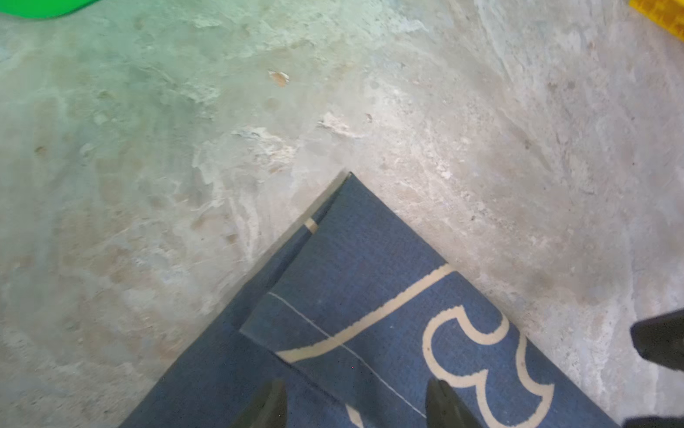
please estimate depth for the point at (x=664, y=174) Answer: roughly 16.0 cm
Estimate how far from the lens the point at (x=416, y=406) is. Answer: roughly 13.0 cm
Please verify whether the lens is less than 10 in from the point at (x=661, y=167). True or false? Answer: true
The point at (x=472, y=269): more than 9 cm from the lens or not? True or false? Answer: true
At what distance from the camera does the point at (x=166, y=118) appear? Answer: roughly 14.7 cm
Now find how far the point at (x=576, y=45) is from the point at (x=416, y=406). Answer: roughly 21.3 cm
